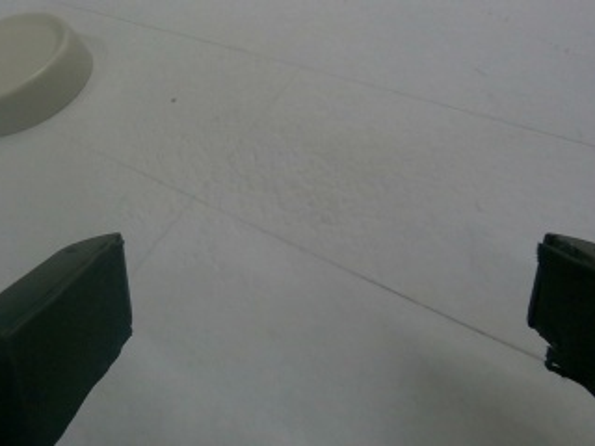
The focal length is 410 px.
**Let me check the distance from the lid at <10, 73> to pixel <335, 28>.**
About 17.7 centimetres apart.

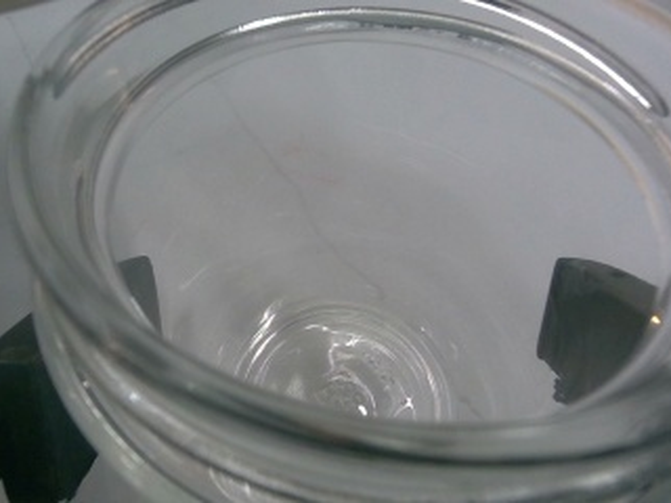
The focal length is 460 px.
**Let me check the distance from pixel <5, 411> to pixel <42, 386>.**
About 0.5 centimetres apart.

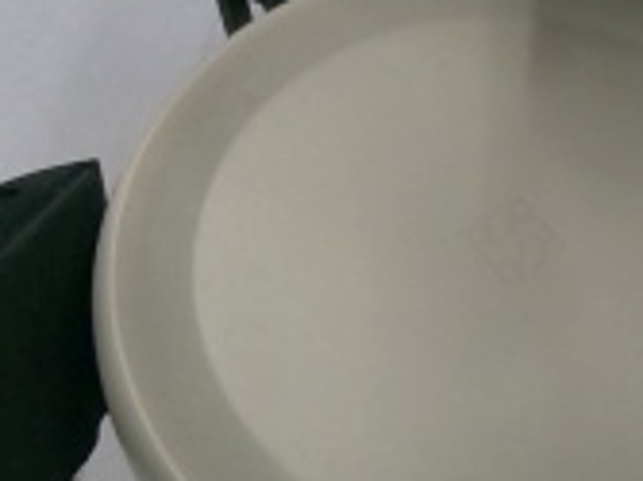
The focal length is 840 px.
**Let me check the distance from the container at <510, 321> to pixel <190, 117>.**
About 3.8 centimetres apart.

